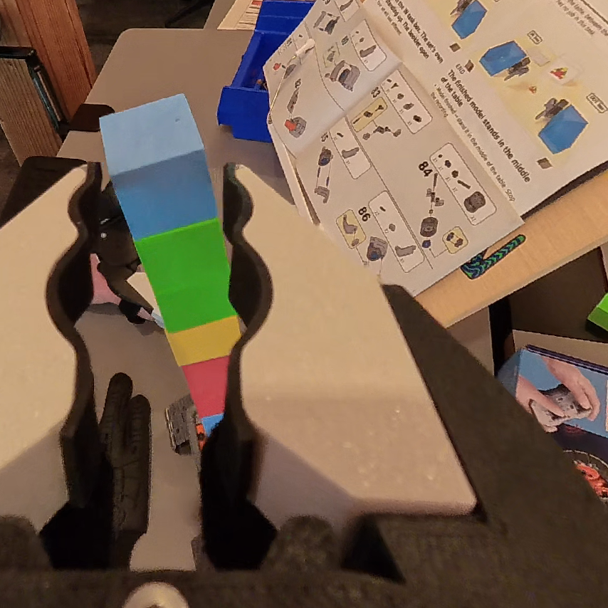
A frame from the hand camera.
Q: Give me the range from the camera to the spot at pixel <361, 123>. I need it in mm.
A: 501
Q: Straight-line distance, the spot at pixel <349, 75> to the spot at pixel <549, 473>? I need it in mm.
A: 487
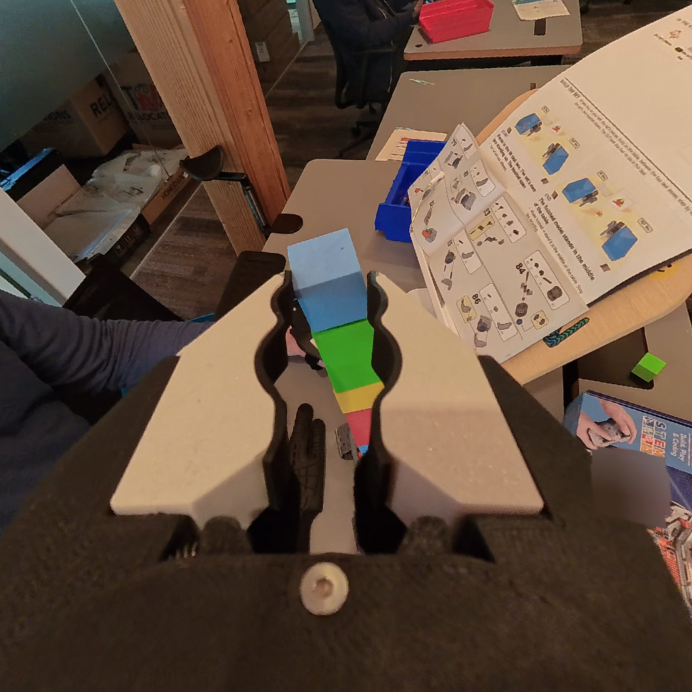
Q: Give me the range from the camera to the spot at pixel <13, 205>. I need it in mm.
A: 1604
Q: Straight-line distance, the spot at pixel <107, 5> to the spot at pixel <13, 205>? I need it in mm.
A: 1203
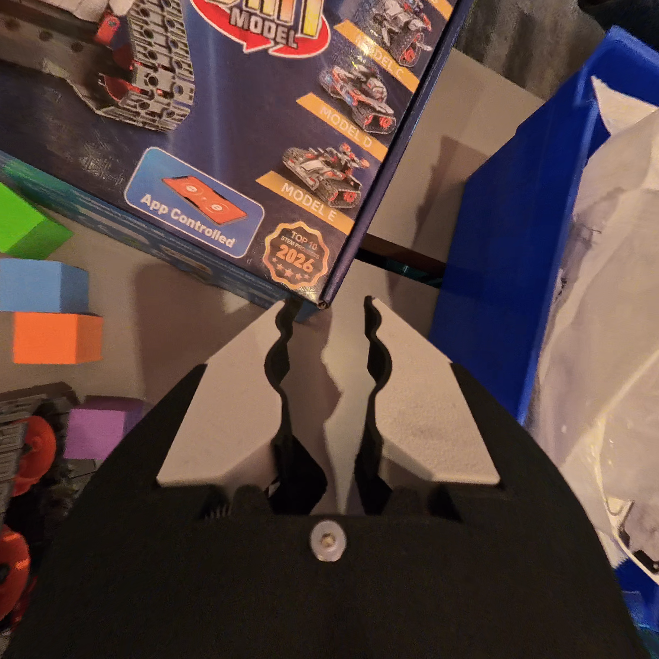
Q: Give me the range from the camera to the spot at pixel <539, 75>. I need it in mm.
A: 1569
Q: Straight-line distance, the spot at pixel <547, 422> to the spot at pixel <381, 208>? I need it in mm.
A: 164
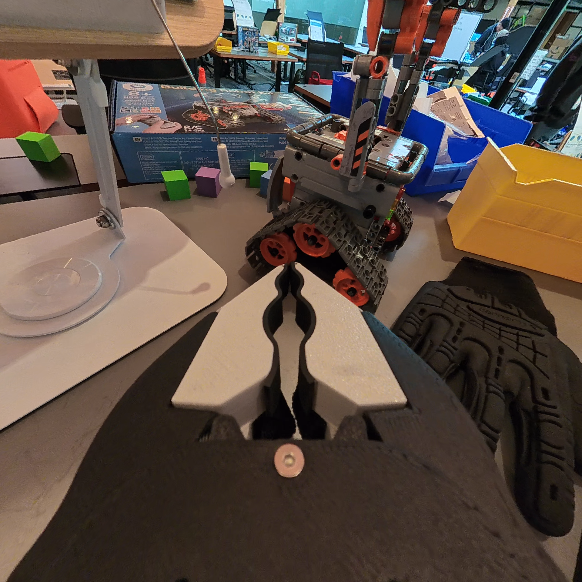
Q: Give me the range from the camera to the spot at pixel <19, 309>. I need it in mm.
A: 173
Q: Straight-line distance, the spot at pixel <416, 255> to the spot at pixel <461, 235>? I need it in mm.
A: 67
